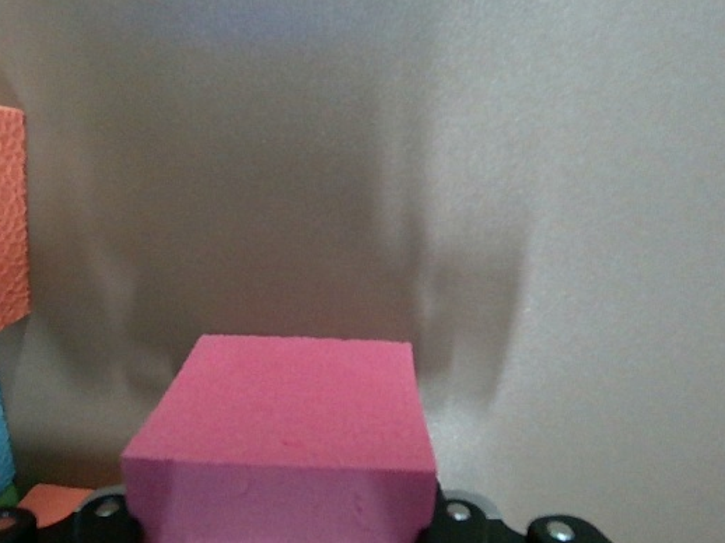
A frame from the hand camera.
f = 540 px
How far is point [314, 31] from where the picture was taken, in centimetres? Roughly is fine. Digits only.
13
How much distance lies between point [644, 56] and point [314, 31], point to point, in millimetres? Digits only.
80
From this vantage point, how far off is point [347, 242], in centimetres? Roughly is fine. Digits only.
15
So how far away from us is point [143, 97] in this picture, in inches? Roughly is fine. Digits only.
5
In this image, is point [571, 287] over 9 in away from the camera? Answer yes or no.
no
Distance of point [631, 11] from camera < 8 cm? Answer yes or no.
no
